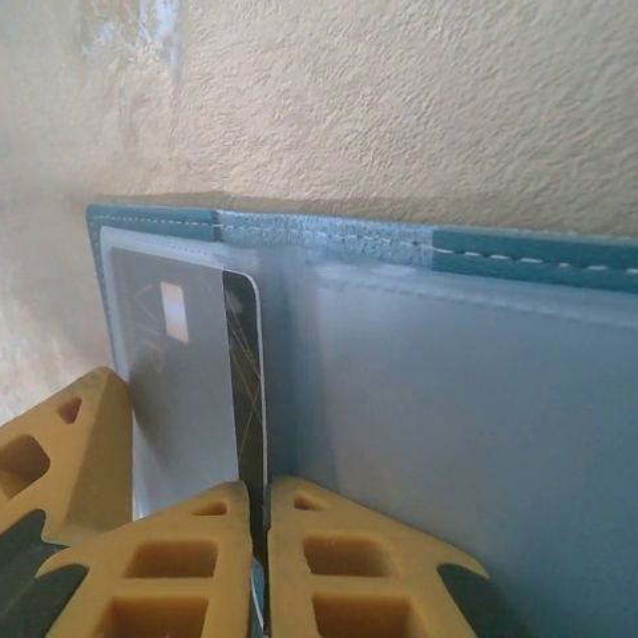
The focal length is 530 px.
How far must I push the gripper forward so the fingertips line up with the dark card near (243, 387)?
0.8 cm.
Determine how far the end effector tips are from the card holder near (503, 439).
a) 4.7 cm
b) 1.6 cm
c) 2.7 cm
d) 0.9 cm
a
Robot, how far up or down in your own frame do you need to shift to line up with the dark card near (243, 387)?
Up by 2.0 cm.
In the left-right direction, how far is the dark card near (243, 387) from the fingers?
Left by 0.4 cm.
